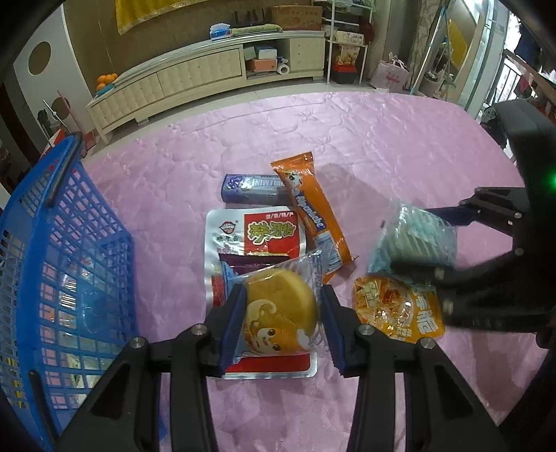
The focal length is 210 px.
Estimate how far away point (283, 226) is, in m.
0.18
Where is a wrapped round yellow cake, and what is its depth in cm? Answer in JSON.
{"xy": [278, 313], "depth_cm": 10.7}
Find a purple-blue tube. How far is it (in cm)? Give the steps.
Pixel: (254, 188)
Edges: (256, 205), (258, 174)
Apparent span = sqrt((258 - 256)^2 + (205 - 174)^2) = 31 px
Actual span: about 3.0 cm
Distance from the camera = focal length * actual span / apparent span = 210 * 3.0 / 31 = 20.3 cm
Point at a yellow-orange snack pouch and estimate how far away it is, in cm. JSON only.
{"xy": [396, 313], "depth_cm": 14.3}
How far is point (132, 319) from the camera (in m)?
0.14
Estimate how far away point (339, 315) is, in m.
0.09
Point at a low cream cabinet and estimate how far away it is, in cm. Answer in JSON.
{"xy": [209, 73], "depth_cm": 102.9}
